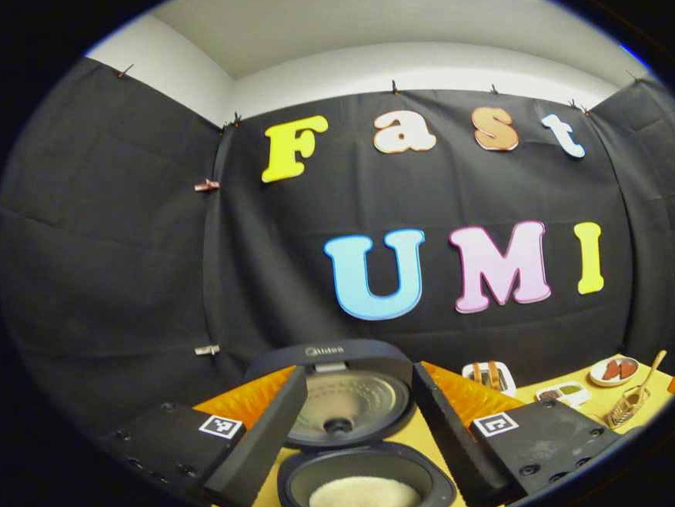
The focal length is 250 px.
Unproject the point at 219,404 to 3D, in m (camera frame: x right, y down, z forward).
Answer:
(-0.057, 0.078, 0.084)

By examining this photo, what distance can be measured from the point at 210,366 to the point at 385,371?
800mm

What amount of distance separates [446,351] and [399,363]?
22.41 inches

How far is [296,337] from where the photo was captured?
0.78 m

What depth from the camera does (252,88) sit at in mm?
1241

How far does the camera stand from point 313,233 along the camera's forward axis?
856 mm

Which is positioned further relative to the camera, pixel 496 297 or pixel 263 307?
pixel 263 307

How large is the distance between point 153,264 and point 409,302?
84.5 centimetres

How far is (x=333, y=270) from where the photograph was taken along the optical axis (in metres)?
0.82

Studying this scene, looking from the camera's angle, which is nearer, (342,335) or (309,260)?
(342,335)

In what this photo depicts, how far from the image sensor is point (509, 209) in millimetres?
674

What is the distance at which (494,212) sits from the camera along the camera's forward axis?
693 millimetres

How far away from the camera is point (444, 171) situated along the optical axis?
2.499ft

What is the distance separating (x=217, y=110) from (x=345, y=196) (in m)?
1.14

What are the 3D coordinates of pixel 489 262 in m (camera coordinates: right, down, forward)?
(0.488, 0.033, 0.683)

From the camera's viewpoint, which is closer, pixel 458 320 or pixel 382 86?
pixel 458 320

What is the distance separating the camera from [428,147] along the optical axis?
78.1cm
